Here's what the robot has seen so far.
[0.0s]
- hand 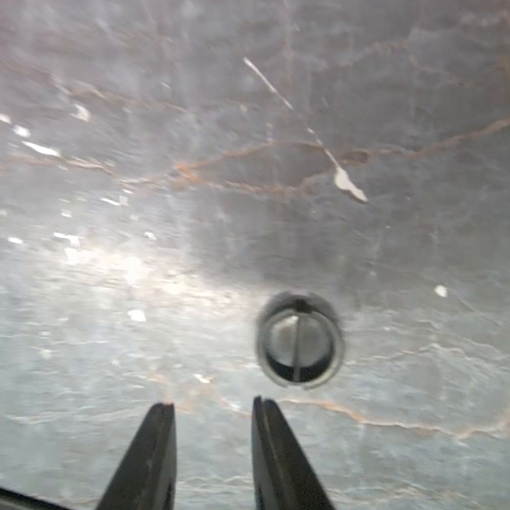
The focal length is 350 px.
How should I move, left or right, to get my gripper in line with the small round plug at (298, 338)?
right
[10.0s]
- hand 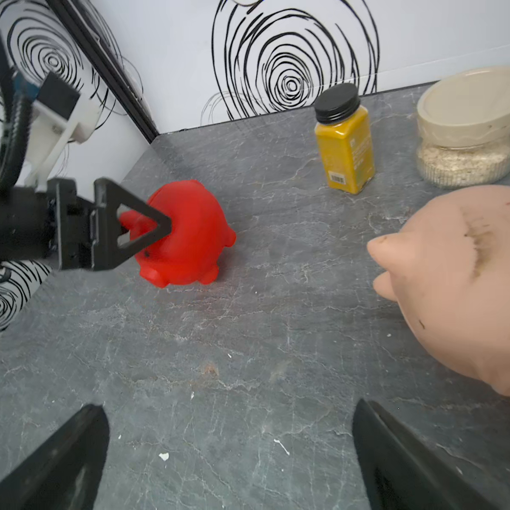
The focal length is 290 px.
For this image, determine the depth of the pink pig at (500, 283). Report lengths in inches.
6 inches
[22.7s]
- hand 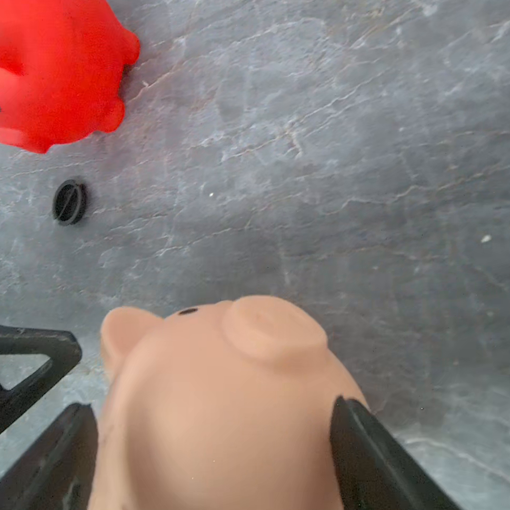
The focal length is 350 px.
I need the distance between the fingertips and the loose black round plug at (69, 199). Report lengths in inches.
9 inches
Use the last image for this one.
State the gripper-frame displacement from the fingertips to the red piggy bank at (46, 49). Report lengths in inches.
left 4 inches, up 3 inches, forward 6 inches
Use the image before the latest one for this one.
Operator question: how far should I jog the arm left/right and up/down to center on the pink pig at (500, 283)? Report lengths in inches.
right 5 inches, up 0 inches
